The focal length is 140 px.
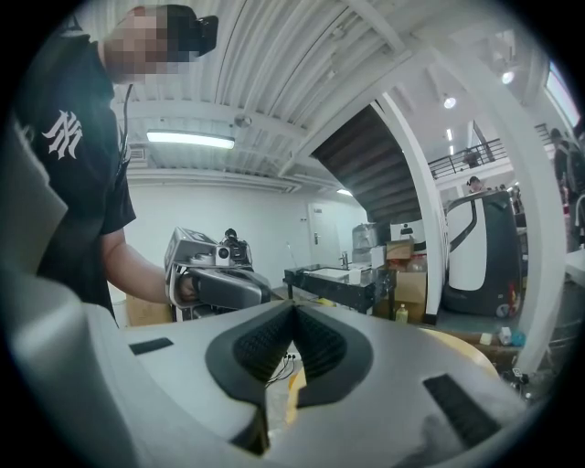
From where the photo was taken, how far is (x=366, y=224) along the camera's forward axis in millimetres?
2150

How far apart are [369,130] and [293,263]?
9.821 ft

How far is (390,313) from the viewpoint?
88.6 centimetres

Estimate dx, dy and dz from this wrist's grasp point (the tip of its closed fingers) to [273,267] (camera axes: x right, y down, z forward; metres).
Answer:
(-0.429, 0.733, 2.901)

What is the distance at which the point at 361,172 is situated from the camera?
2.194 m

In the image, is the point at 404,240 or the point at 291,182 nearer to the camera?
the point at 404,240

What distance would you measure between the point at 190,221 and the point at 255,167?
1.720 metres

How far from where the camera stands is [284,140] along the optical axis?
2.054 metres

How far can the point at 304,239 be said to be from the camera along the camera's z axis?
3.525 m

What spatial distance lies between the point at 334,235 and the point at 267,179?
8.205 ft

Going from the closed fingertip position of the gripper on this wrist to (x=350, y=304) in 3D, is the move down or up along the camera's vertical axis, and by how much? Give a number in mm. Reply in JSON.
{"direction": "down", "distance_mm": 386}

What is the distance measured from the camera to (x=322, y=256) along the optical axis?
3729 mm

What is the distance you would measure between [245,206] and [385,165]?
109.06 inches

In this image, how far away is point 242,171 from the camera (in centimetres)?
277.4

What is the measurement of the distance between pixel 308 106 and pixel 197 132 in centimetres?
142.5

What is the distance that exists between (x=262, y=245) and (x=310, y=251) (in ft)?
4.202

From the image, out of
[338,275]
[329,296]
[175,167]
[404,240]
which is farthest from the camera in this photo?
[175,167]

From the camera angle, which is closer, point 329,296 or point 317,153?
point 329,296

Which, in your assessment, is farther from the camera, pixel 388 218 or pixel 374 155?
pixel 388 218

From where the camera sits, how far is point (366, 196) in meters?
2.558

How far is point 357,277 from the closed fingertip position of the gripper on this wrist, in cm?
79.2

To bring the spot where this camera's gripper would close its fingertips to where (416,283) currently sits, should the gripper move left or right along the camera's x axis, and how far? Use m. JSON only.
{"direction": "right", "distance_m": 1.033}

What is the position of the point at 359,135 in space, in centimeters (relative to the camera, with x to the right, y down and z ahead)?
(98.2, -142.9, 168.9)

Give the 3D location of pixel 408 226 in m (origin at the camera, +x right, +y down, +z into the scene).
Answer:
(1.468, -0.075, 1.471)

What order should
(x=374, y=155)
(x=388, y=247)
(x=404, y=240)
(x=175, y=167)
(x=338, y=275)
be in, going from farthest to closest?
(x=175, y=167) → (x=374, y=155) → (x=388, y=247) → (x=404, y=240) → (x=338, y=275)

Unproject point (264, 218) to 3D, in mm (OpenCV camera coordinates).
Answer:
(-647, -298, 3067)

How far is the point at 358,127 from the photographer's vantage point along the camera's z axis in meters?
1.557
